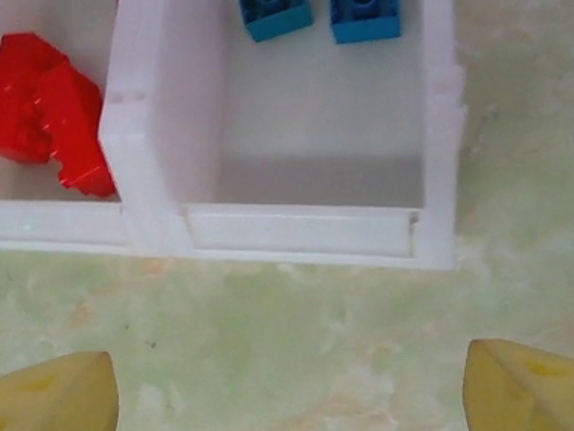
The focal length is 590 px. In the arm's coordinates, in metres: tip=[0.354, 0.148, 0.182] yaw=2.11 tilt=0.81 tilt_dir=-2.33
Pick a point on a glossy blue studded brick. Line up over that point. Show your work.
Glossy blue studded brick: at (275, 8)
Where the gripper would land: (397, 358)
Offset right in the picture ~ -0.042 m
Offset up in the picture ~ 0.163 m
Picture right, in the arm's axes = (cos(yaw), sin(yaw)) = (cos(2.11), sin(2.11)) = (-0.513, 0.858)
Picture up, in the arm's axes = (-sin(yaw), cos(yaw)) = (-0.858, -0.513)
Move = offset right * picture right + offset up * picture up = -0.042 * (-0.513, 0.858) + 0.163 * (-0.858, -0.513) = (-0.118, -0.120) m
New position = tip + move = (0.354, 0.148) + (-0.118, -0.120) = (0.236, 0.028) m
Distance to move = sqrt((-0.118)**2 + (-0.120)**2) = 0.168 m
Lined up before the move (within 0.02 m)? 0.168 >= 0.02, so no
